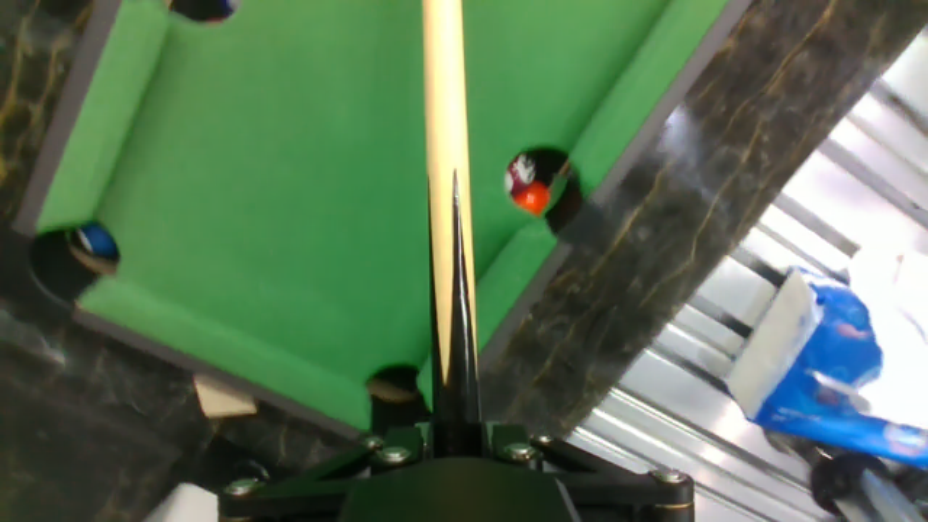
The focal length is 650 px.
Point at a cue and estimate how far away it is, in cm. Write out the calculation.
Pixel: (456, 392)
Opposite edges: (429, 228), (470, 227)
Size in pixels = sqrt((470 - 429)^2 + (228 - 227)^2) = 41 px
True size: about 1.0 cm
Distance = focal length * true size / size in pixels = 650 * 1.0 / 41 = 15.9 cm
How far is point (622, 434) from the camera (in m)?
0.457
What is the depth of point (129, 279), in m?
0.322
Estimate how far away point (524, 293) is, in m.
0.321
